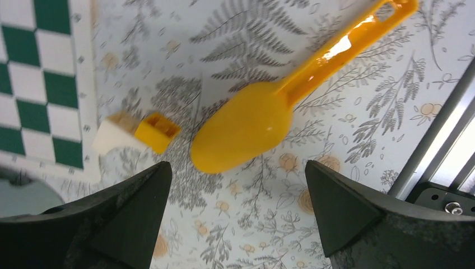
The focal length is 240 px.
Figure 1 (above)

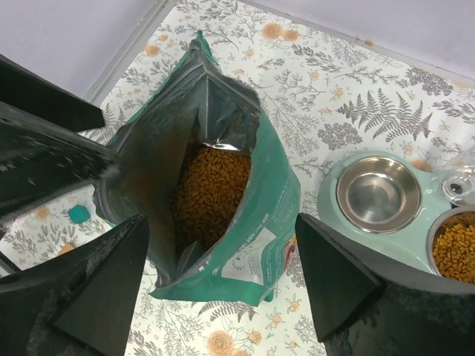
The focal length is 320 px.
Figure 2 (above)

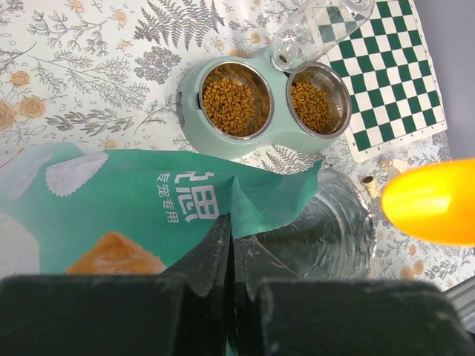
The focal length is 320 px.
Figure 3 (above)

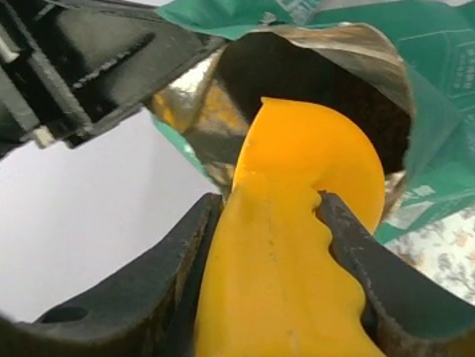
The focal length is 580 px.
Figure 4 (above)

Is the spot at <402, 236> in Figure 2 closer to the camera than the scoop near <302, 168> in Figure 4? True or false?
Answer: false
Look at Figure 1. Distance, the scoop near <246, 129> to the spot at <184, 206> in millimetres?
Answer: 141
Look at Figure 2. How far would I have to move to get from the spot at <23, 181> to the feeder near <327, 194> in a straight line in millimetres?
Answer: 435
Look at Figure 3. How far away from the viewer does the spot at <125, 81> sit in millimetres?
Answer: 461
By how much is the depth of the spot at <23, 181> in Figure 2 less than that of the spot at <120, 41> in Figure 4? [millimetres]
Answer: 143
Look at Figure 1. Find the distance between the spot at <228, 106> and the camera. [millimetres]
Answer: 219
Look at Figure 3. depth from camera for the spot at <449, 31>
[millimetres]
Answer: 736
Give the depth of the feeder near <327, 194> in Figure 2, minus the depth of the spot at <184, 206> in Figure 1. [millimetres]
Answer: 216
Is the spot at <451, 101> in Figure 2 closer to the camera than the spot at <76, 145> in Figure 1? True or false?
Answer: false
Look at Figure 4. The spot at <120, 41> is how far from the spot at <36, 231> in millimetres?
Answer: 561
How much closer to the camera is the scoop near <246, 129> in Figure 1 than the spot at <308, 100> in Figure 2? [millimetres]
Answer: 397
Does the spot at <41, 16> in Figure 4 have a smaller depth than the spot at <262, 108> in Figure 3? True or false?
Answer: true
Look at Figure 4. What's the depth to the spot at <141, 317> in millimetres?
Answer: 74
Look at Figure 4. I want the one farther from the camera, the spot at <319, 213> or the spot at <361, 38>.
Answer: spot at <361, 38>
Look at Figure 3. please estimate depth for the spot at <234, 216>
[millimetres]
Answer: 130
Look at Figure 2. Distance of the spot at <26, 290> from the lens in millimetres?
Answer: 60
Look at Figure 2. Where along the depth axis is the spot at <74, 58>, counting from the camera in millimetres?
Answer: 669
